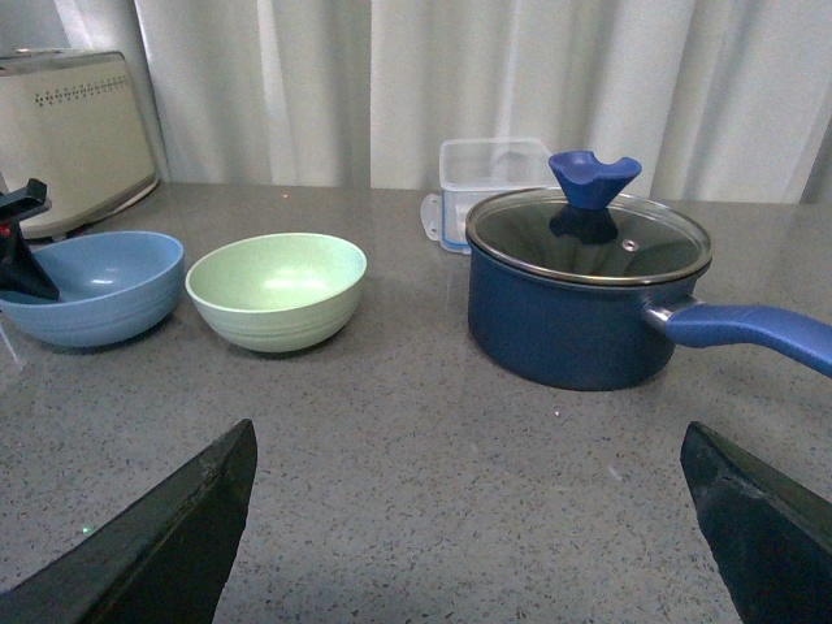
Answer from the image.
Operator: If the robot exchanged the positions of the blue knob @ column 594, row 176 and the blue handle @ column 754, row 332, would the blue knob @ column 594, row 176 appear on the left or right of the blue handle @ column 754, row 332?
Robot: right
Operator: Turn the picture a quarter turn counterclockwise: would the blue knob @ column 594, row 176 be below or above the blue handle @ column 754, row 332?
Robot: below
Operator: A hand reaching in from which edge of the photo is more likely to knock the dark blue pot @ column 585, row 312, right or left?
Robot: right
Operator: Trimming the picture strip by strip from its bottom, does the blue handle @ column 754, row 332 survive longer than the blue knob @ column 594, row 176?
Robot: no
